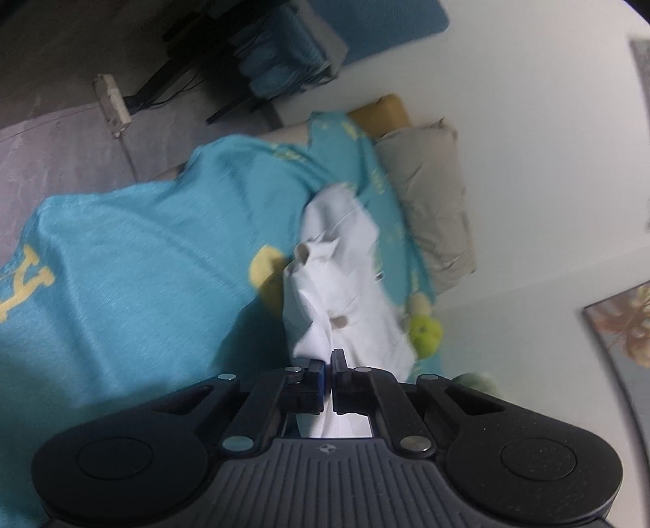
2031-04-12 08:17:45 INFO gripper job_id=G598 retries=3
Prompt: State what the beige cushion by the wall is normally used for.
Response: It is normally used for resting the head or leaning against.

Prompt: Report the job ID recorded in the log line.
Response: The job ID recorded in the log line is G598.

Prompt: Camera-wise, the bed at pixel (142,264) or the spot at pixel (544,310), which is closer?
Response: bed at pixel (142,264)

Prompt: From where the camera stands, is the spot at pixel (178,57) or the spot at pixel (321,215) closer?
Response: spot at pixel (321,215)

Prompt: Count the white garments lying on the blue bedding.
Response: There is one white garment lying on the blue bedding.

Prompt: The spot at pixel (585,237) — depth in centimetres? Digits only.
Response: 115.5

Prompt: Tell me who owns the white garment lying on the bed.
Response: I can't tell from the photo who owns the white garment.

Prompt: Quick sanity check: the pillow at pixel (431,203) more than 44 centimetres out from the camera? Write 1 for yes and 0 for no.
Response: 1

